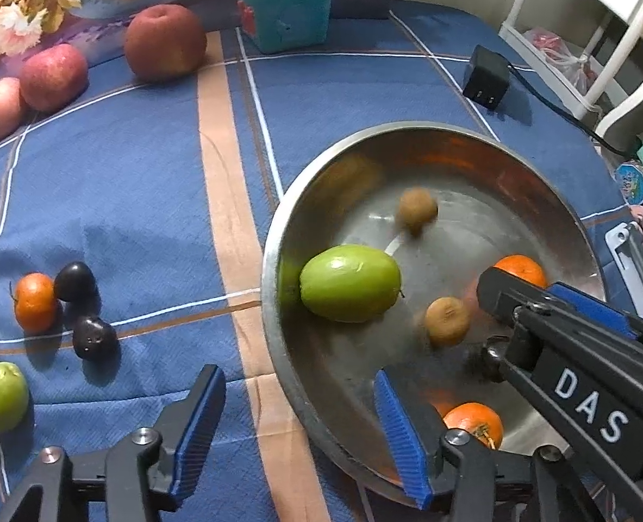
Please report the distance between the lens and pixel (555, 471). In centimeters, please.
5.7 centimeters from the camera.

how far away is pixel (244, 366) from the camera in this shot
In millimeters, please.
About 168 millimeters from the camera.

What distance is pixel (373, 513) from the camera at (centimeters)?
Looks like 14.1 centimeters.

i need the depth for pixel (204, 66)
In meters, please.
Approximately 0.264 meters.

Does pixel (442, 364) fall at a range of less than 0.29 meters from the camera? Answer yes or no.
Yes.

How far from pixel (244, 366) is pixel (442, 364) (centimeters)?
About 11.3 centimeters apart.

